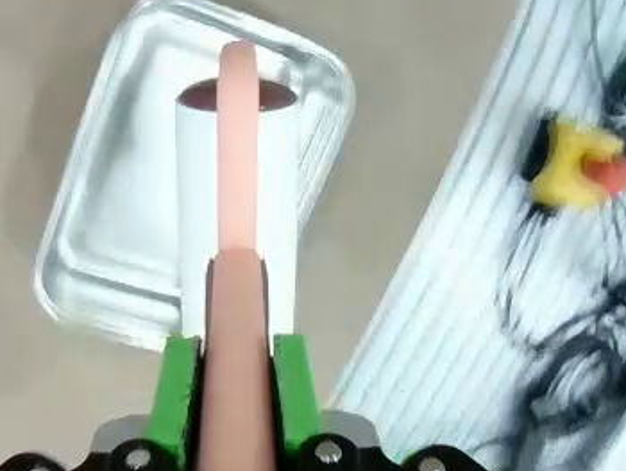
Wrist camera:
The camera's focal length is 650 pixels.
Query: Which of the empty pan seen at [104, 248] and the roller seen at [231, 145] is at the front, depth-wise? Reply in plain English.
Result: The roller, by the look of it.
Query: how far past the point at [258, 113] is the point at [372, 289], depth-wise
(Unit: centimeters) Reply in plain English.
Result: The gap is 28.5 cm.
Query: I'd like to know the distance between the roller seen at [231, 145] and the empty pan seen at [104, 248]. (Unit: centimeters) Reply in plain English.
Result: It's about 22.5 cm.
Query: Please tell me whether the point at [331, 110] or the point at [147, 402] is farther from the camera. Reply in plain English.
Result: The farther one is the point at [147, 402].
